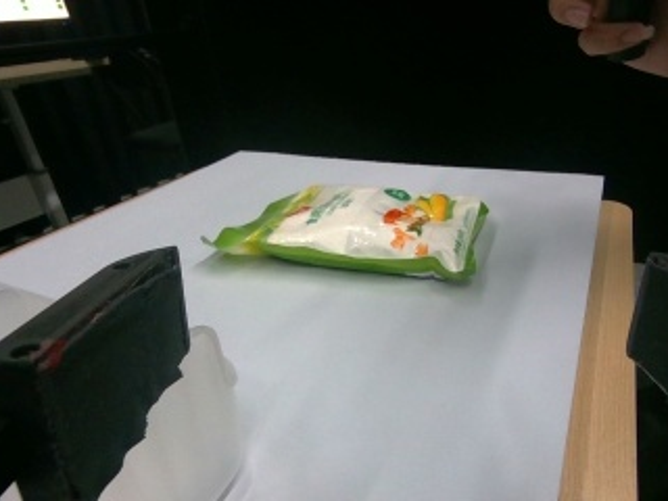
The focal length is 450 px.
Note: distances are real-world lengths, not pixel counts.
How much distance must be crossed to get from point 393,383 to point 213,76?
1.177 meters

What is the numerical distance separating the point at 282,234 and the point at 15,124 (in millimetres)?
1557

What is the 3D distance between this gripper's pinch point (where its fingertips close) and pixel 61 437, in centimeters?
7.6

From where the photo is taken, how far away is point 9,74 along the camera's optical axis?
1.146 metres

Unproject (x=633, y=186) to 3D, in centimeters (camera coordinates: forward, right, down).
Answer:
(88.5, 61.5, -13.1)

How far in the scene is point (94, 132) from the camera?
84.96 inches

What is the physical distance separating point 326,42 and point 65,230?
0.697 meters

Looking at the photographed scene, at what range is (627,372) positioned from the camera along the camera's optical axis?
0.834 ft

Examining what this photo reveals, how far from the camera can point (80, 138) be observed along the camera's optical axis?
212.0 centimetres

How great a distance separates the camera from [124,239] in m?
0.464

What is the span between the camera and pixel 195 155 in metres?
1.474

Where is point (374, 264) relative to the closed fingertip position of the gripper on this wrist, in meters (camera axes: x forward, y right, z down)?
(0.226, 0.013, 0.003)

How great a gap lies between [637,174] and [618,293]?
70.6cm

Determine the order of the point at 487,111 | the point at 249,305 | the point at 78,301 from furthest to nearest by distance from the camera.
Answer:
the point at 487,111, the point at 249,305, the point at 78,301

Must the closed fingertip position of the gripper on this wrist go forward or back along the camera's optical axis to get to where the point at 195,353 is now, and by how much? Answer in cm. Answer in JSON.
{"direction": "forward", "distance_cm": 4.9}

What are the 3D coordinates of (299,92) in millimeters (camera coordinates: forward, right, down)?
(1058, -78, -365)

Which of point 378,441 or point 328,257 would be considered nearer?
point 378,441

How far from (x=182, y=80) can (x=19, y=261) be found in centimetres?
105.3

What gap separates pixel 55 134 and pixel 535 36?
2012 mm

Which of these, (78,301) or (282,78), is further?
(282,78)

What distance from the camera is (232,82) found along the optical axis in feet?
3.885

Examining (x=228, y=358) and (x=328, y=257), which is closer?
(x=228, y=358)

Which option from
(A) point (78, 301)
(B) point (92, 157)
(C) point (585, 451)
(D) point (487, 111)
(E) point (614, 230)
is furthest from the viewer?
(B) point (92, 157)

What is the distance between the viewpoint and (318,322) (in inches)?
12.05

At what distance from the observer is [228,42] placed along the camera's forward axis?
1.154 meters

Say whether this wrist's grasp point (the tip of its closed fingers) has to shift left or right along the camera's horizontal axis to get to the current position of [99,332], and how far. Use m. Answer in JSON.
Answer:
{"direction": "left", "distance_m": 0.052}

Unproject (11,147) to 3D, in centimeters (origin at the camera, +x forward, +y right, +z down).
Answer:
(165.6, -112.4, -36.1)
